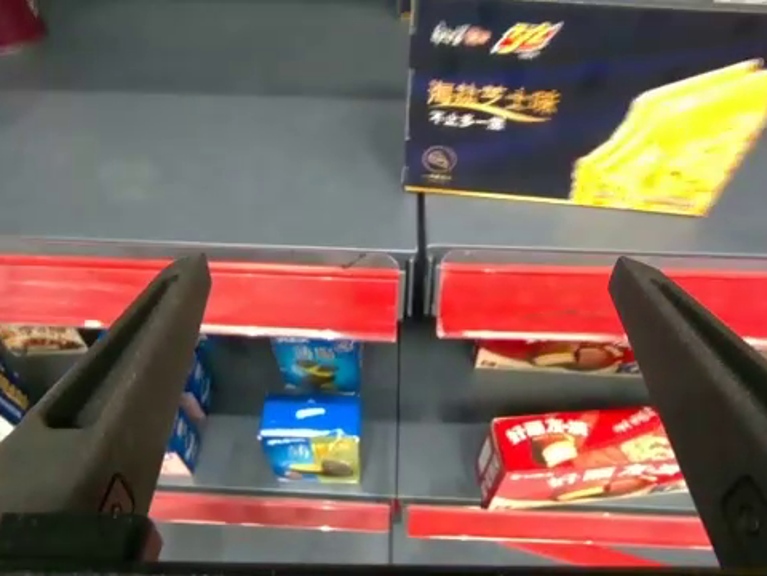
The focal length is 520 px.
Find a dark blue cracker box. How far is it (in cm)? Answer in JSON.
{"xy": [309, 432], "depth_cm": 50.2}
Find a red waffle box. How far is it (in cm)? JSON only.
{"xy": [564, 456], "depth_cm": 50.3}
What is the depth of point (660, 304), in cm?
10.5
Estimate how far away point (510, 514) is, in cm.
57.5
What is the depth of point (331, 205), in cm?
28.5
